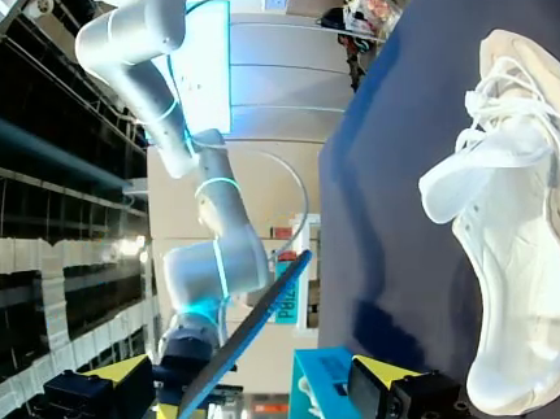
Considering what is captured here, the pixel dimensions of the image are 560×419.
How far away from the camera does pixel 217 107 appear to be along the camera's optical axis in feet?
5.981

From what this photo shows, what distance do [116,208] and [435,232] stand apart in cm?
796.1

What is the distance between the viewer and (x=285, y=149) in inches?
86.62

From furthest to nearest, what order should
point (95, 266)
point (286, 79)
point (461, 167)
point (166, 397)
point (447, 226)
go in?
point (95, 266) > point (286, 79) > point (447, 226) > point (166, 397) > point (461, 167)

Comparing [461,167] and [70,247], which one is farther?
[70,247]

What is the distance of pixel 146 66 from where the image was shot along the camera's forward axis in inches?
16.33

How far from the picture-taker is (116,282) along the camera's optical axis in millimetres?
6490

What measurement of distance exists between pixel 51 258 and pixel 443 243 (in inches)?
253.19

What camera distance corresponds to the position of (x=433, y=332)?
12.09 inches

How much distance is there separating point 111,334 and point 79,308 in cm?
138.9

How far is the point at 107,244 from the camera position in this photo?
6217 mm

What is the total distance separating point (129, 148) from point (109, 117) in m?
1.189

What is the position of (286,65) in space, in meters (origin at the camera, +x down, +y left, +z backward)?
(-1.372, -0.090, -2.348)

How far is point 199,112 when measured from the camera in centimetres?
182.9

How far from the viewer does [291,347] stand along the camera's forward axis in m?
2.330

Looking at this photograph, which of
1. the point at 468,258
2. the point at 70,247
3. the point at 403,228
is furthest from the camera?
the point at 70,247

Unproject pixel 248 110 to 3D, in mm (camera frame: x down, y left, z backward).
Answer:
(-813, 235, -2138)

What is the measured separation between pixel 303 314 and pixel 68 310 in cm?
591.8

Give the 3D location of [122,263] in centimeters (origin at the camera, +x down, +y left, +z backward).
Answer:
(144.1, 450.6, -685.9)

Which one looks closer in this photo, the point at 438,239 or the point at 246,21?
the point at 438,239

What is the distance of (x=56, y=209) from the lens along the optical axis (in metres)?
4.563

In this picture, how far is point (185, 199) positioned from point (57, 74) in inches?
210.69

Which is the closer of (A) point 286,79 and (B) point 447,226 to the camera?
(B) point 447,226
